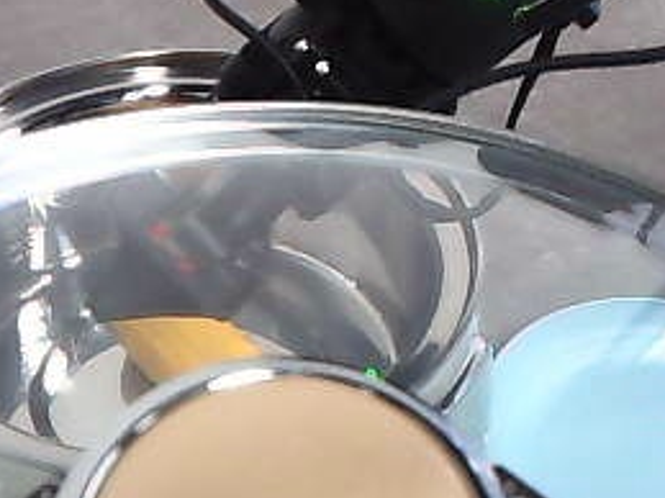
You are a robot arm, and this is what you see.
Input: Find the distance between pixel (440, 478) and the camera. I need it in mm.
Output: 102 mm
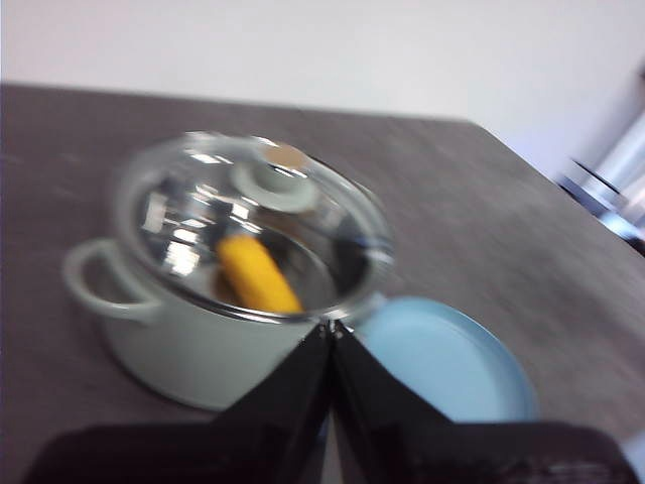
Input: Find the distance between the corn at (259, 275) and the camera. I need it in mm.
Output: 406 mm
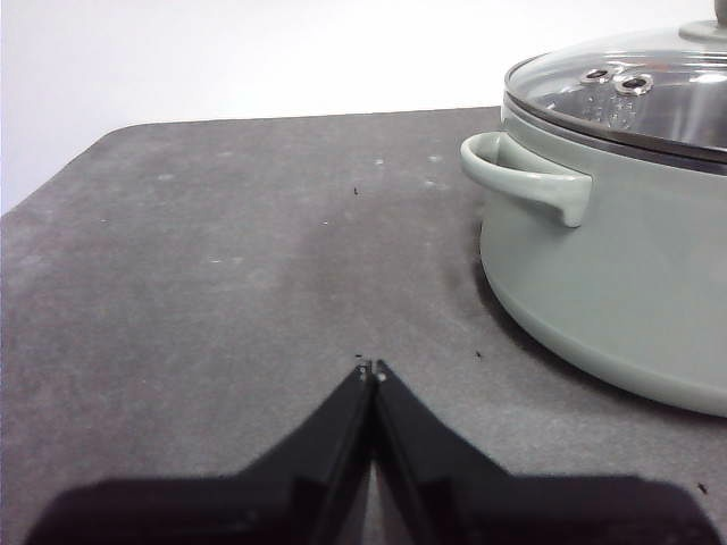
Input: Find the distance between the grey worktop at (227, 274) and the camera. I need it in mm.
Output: 401 mm
